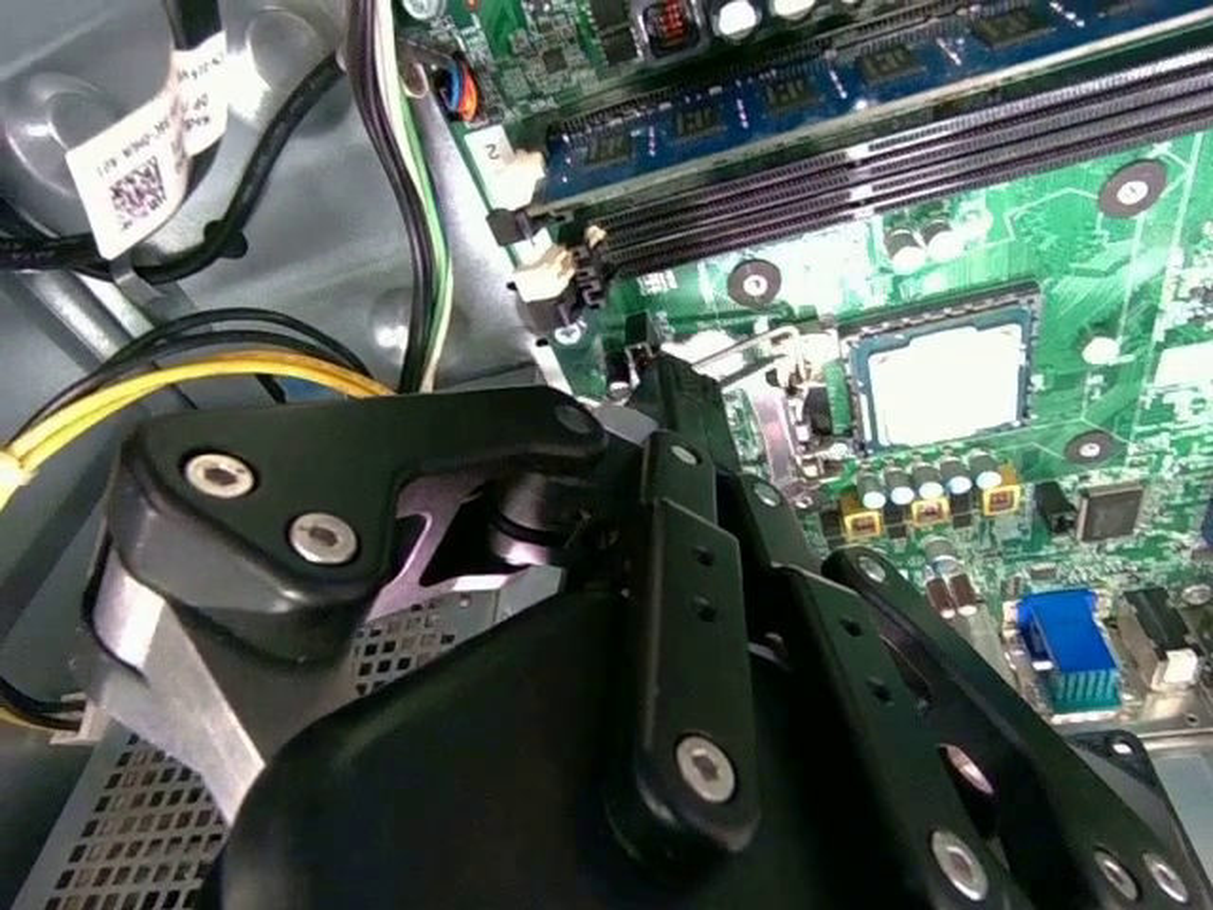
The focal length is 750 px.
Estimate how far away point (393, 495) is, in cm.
8.3
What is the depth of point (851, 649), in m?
0.088
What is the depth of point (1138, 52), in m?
0.127
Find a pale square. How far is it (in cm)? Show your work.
Pixel: (942, 385)
Edge pixels: (860, 400), (1029, 360)
Size in the image = √((1029 - 860)² + (400 - 360)²) = 174 px
Physical size ≈ 3.9 cm
Depth = focal length · physical size / size in the image = 750 · 3.9 / 174 = 16.8 cm
